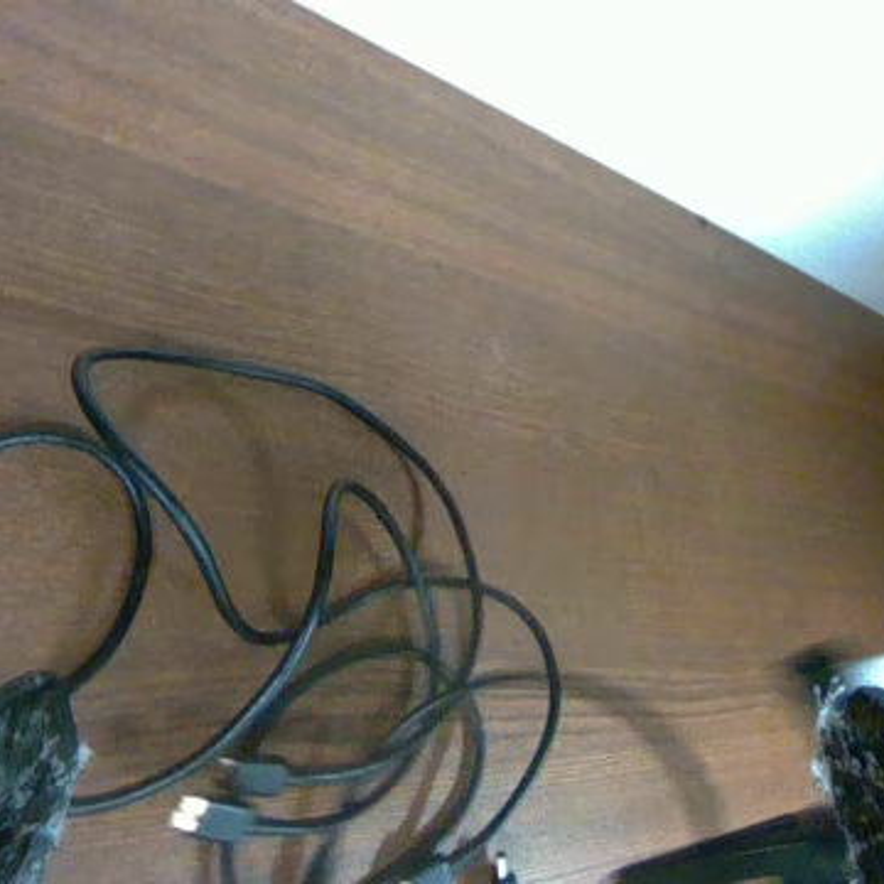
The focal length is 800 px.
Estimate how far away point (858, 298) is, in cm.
89.4
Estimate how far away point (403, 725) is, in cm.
37.4
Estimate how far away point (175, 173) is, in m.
0.385
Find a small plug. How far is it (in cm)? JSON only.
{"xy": [214, 821], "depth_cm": 30.7}
